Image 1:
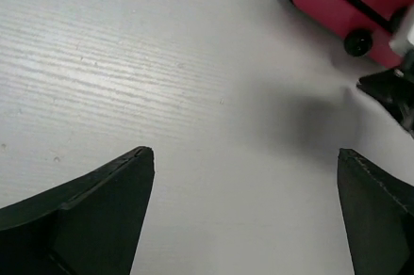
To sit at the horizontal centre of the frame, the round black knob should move left.
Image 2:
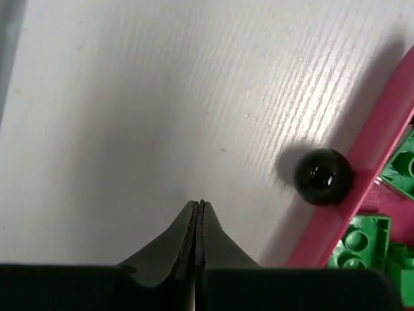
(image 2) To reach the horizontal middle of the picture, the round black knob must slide left.
